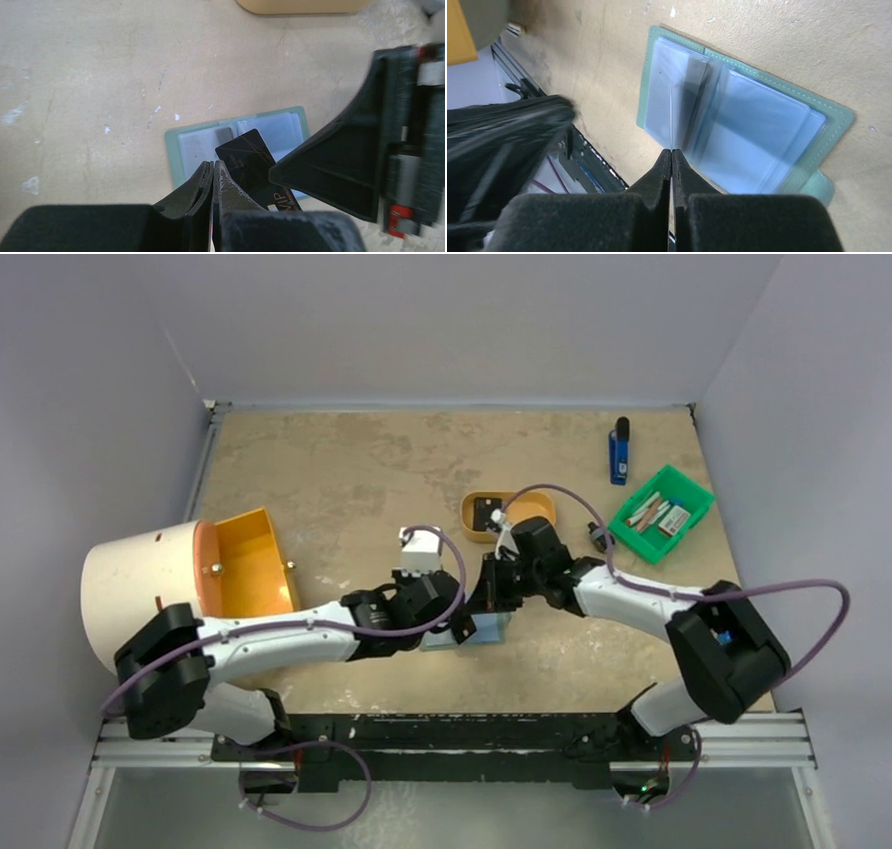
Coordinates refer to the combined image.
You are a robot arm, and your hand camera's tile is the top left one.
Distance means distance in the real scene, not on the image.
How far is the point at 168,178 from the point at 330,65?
9.13 inches

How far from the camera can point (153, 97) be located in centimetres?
23.8

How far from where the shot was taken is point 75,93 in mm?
226

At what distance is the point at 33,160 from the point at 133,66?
131 mm

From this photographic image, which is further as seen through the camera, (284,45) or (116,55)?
(284,45)

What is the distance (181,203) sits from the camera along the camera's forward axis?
7.8 cm

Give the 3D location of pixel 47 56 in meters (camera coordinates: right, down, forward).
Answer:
(-0.179, -0.072, 0.224)

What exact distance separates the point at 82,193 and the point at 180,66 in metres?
0.161

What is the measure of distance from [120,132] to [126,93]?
0.133 ft

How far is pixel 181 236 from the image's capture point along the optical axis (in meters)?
0.047

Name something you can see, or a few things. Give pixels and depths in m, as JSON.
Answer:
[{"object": "black credit card", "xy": [247, 154], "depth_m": 0.233}]

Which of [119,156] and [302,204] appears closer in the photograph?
[119,156]

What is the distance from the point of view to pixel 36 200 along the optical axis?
212 millimetres

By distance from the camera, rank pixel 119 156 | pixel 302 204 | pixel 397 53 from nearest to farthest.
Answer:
pixel 397 53
pixel 119 156
pixel 302 204

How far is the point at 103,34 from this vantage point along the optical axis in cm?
23.5

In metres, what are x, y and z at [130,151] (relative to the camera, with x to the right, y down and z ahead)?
(-0.097, 0.024, 0.229)

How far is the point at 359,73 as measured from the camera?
0.922ft

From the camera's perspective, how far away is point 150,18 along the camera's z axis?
24.4cm
